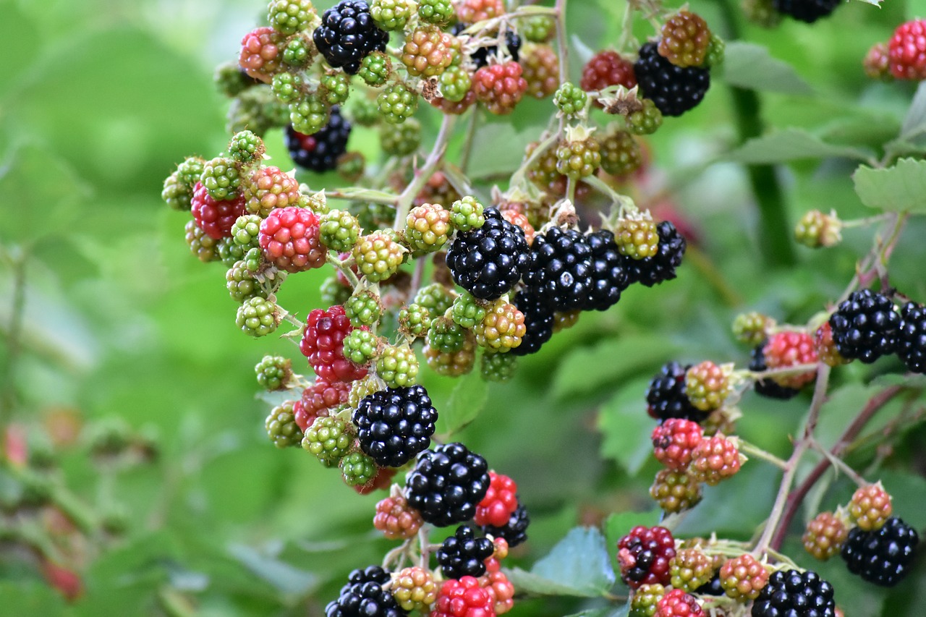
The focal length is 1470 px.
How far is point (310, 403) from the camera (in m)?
0.347
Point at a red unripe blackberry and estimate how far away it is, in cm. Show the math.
Position in the image: (645, 556)
Edges: (631, 588), (660, 527)
Apparent size = sqrt((660 - 631)^2 + (588 - 527)^2) = 68 px
Real size: about 1.6 cm
Depth = focal length * real size / apparent size = 1470 * 1.6 / 68 = 34.6 cm
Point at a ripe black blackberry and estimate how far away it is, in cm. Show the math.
Position in the image: (489, 257)
Edges: (466, 289), (512, 224)
Apparent size = sqrt((512 - 466)^2 + (289 - 224)^2) = 80 px
Real size: about 1.8 cm
Depth = focal length * real size / apparent size = 1470 * 1.8 / 80 = 33.1 cm
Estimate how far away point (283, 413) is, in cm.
35.6
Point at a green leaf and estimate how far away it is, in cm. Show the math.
Position in the image: (791, 149)
Edges: (724, 157), (865, 151)
Apparent size = sqrt((865 - 724)^2 + (157 - 151)^2) = 141 px
Real size: about 3.9 cm
Depth = focal length * real size / apparent size = 1470 * 3.9 / 141 = 40.7 cm
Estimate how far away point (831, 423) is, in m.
0.417
